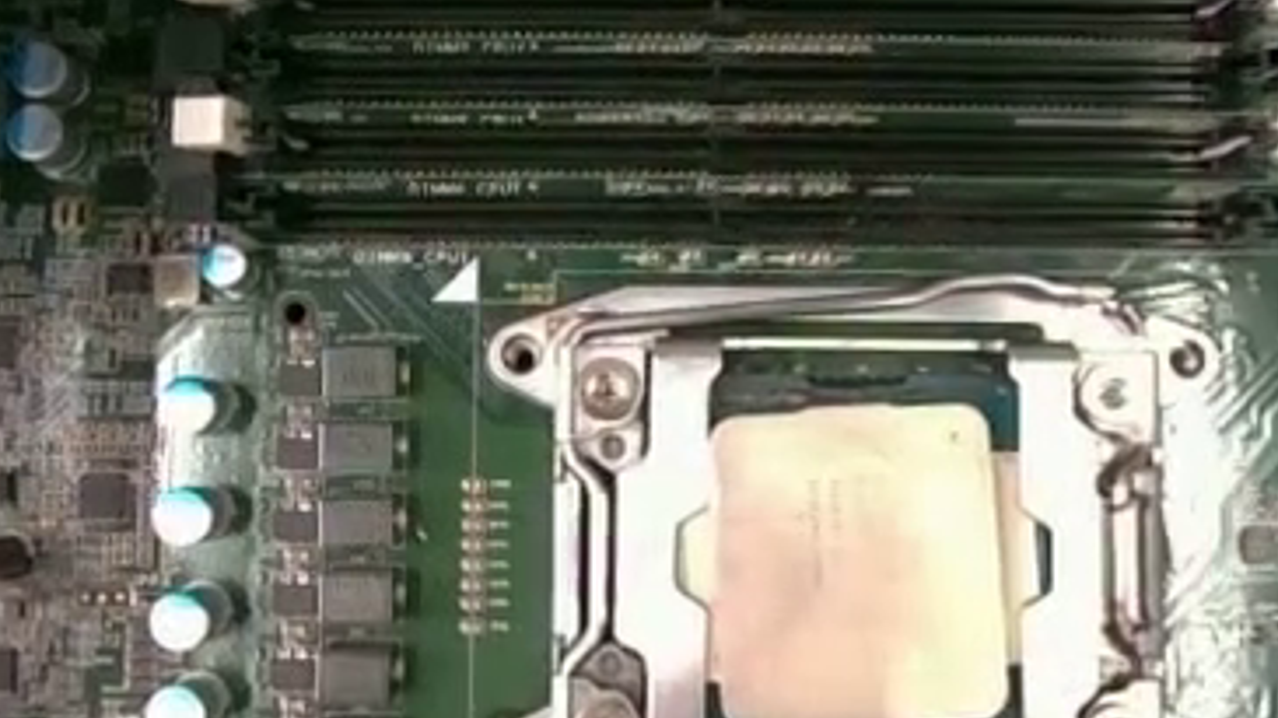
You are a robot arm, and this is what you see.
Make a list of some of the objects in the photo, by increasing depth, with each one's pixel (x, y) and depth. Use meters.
1. silver cylindrical capacitor: [183, 618]; 0.184 m
2. silver cylindrical capacitor: [183, 516]; 0.185 m
3. silver cylindrical capacitor: [187, 404]; 0.186 m
4. silver cylindrical capacitor: [225, 267]; 0.188 m
5. silver cylindrical capacitor: [36, 134]; 0.189 m
6. silver cylindrical capacitor: [40, 71]; 0.190 m

